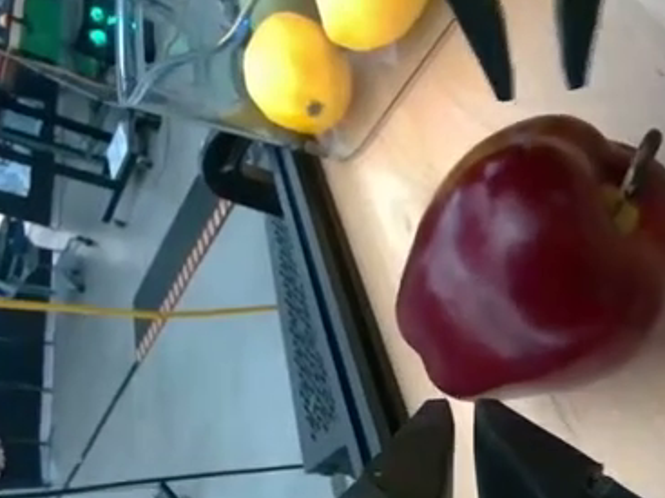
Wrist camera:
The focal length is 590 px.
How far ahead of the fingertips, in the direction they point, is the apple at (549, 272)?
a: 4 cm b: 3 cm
b
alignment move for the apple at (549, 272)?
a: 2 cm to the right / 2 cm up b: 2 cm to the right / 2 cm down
a
